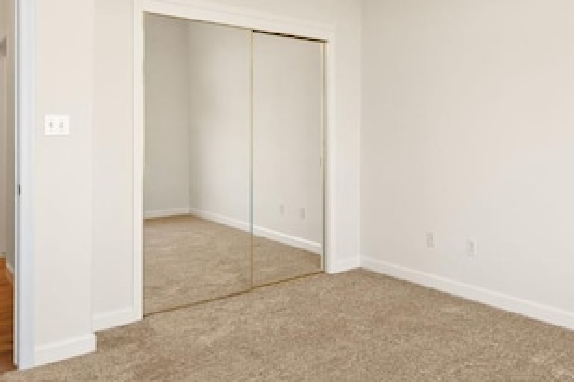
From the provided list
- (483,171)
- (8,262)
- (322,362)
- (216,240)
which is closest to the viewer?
(322,362)

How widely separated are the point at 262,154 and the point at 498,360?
2432 millimetres

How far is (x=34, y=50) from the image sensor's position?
9.90ft

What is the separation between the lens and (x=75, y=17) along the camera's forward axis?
3088 millimetres

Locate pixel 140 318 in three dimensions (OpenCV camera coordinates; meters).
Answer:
(-0.89, 0.80, 3.79)

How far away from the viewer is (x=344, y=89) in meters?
4.53

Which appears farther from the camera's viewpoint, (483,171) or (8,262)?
(8,262)

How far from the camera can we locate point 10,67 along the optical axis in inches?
187

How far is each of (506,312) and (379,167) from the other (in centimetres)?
167

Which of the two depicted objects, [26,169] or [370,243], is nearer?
[26,169]

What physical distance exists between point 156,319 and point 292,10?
251 cm

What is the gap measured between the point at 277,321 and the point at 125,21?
221 centimetres

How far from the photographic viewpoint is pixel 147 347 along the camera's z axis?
3321 millimetres

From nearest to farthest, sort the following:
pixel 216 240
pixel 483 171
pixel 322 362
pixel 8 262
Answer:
pixel 322 362, pixel 483 171, pixel 216 240, pixel 8 262

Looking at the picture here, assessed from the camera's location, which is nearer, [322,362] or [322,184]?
[322,362]

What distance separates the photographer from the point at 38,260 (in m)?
3.16

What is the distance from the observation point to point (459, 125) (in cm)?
366

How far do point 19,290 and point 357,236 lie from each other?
8.44ft

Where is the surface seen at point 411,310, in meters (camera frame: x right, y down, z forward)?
(0.90, 0.83, 3.57)

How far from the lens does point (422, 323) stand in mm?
3323

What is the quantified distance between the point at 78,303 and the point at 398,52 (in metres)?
2.85

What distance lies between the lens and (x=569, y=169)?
2915 mm

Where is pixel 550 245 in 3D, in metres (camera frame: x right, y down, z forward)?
(1.74, 0.37, 3.10)
